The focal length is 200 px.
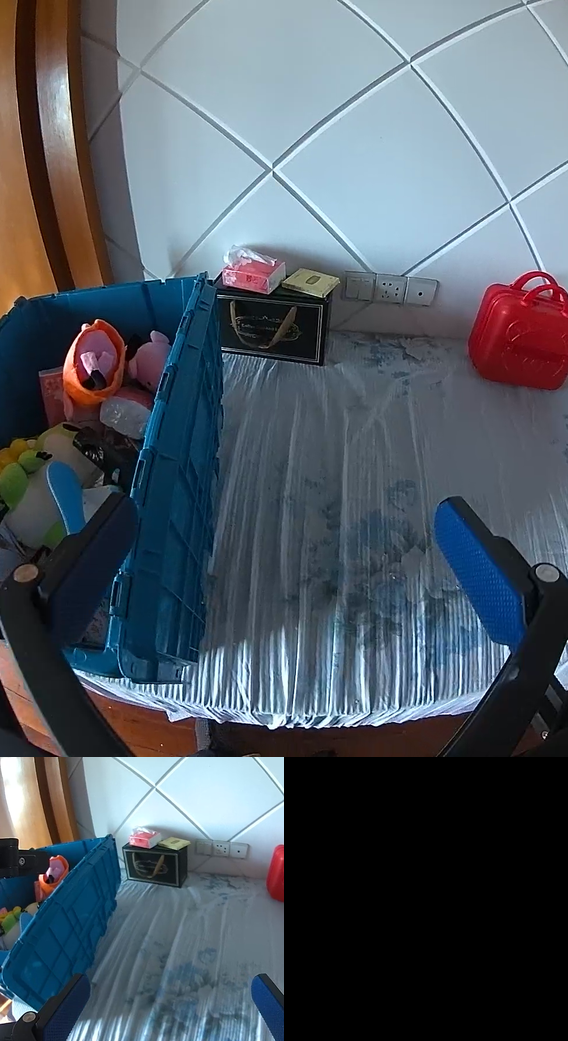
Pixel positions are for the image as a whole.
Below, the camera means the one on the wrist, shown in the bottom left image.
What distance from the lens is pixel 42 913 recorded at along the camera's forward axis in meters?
0.356

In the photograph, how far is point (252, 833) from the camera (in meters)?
0.763

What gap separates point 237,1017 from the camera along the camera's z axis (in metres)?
0.391

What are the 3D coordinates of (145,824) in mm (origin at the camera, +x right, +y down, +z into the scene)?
(8, -370, 921)

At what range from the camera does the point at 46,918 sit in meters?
0.358

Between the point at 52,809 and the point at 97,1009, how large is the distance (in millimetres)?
947

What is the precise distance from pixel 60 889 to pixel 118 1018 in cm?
35.6

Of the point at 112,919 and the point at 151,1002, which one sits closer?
the point at 151,1002

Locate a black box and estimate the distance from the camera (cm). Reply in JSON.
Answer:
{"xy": [156, 867], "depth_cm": 86.1}

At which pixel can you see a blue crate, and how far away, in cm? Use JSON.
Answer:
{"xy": [70, 923], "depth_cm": 42.5}

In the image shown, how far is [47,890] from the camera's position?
57.0 cm

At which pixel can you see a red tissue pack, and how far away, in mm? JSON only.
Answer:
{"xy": [145, 838], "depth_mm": 808}

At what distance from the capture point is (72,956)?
0.428m

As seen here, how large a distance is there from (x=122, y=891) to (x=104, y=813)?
427 millimetres

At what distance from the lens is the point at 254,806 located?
690mm

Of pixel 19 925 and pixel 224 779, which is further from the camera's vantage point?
pixel 224 779

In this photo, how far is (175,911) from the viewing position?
0.752m

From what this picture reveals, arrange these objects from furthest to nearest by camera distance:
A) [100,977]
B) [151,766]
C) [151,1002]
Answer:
[151,766] → [100,977] → [151,1002]

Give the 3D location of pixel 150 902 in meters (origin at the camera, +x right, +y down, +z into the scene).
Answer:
(0.037, 0.016, 0.819)

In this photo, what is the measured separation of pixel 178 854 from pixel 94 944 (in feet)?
1.590

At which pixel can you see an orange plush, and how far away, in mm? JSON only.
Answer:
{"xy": [52, 878], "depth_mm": 561}
